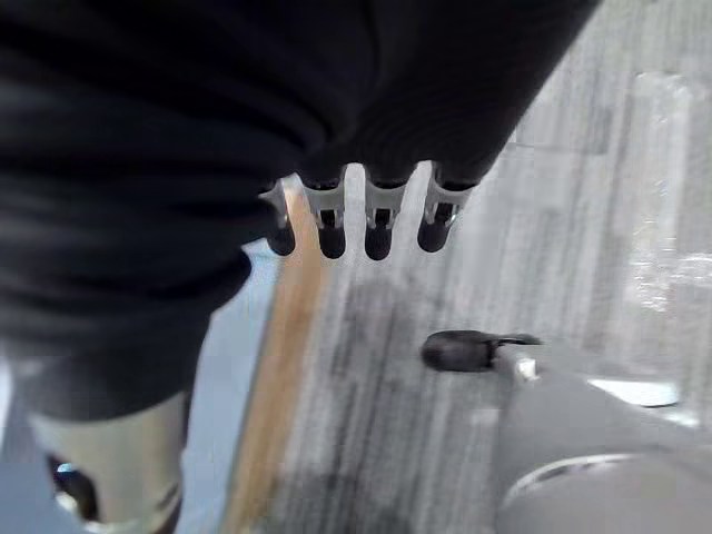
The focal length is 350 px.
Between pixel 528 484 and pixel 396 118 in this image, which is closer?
pixel 396 118

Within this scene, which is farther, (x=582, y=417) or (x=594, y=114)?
(x=594, y=114)

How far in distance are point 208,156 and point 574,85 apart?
2.179ft

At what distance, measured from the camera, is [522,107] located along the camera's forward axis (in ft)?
0.289

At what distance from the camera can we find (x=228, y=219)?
2.81 inches

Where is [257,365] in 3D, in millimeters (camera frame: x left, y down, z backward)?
(87, 87, -370)

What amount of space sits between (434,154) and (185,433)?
0.118 meters

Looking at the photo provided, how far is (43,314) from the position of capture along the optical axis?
0.067 meters

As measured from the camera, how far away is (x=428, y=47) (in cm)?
6.2

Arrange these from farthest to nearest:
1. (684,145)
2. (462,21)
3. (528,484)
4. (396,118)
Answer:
(684,145) → (528,484) → (396,118) → (462,21)

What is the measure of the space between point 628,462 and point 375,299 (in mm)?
448

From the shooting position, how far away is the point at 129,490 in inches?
4.11

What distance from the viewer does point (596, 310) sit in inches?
20.44

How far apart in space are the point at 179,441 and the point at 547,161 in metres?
0.612

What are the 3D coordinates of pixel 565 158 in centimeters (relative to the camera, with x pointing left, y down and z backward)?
(-34.3, -18.8, -53.2)

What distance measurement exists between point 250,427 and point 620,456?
338mm

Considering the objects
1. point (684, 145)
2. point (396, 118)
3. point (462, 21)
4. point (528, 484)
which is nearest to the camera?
point (462, 21)

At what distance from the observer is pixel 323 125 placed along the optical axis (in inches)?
2.85

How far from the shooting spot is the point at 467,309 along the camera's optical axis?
564mm

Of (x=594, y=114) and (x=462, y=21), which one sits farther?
(x=594, y=114)

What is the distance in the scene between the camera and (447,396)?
1.821 ft

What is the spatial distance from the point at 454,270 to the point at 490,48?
531 millimetres

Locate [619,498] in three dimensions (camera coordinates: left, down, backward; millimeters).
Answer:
(-116, 90, -143)
